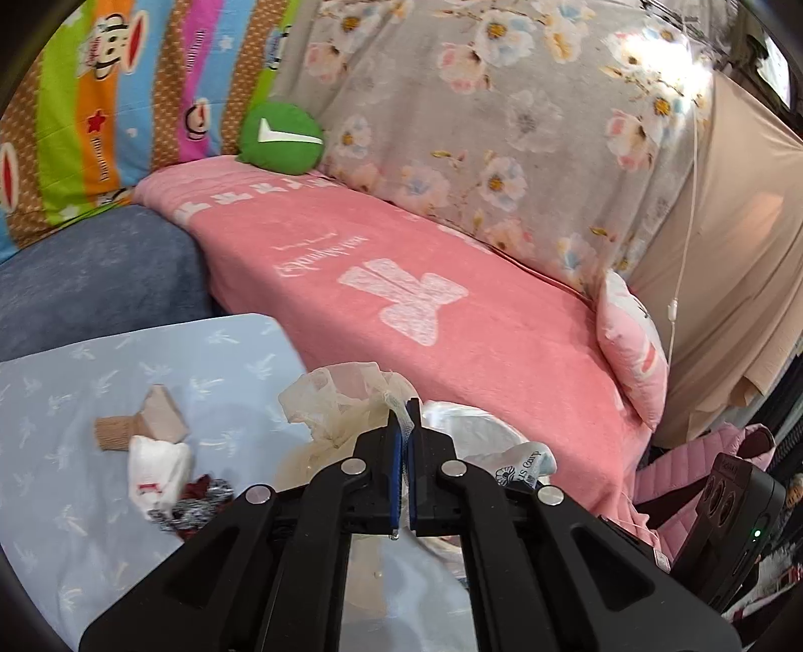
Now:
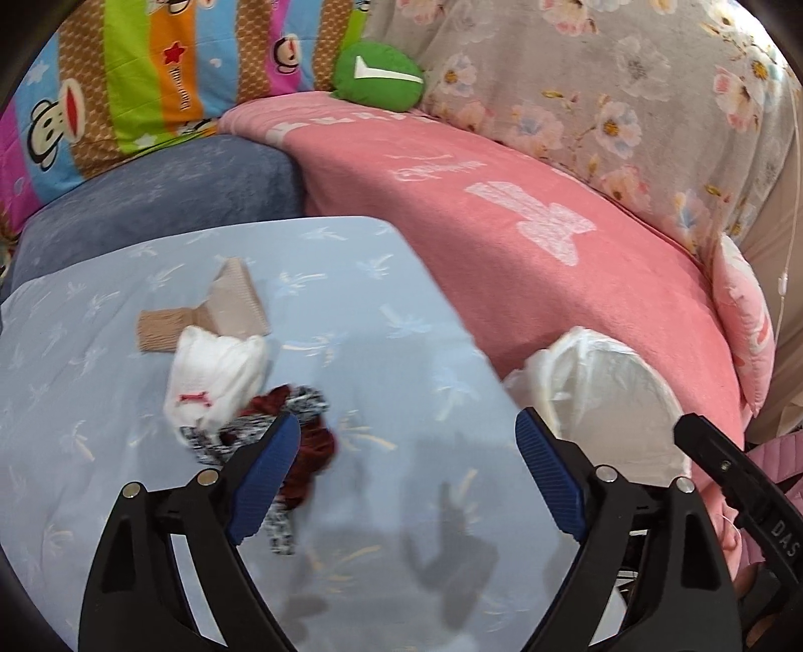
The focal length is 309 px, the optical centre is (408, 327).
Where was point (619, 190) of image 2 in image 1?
[503, 241]
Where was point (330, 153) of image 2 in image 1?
[227, 243]
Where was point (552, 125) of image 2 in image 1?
[439, 184]
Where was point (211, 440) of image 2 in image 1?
[166, 515]
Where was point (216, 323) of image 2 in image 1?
[151, 430]
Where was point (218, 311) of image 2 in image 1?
[152, 422]
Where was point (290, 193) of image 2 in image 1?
[196, 273]
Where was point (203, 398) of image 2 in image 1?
[155, 487]
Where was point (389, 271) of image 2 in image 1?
[272, 371]
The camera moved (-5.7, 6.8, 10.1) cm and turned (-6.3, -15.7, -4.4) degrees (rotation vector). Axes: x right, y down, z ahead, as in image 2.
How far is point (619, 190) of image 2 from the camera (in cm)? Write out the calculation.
Match in image 1: (503, 241)
Lens distortion: too large to triangulate
Depth ~ 72.3 cm
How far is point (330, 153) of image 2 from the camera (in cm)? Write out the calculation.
Match in image 1: (227, 243)
Lens distortion: too large to triangulate
Depth ~ 50.9 cm
